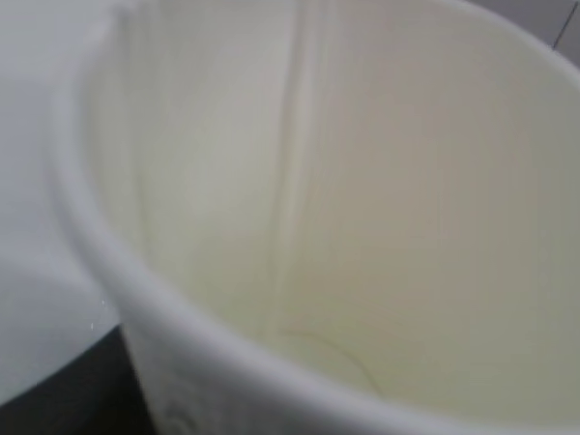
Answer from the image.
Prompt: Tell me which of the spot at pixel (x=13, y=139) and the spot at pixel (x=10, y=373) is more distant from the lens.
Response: spot at pixel (x=13, y=139)

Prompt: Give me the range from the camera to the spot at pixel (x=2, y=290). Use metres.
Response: 0.195

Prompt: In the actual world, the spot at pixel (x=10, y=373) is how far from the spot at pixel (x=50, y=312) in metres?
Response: 0.026

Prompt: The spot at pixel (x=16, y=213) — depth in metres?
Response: 0.222

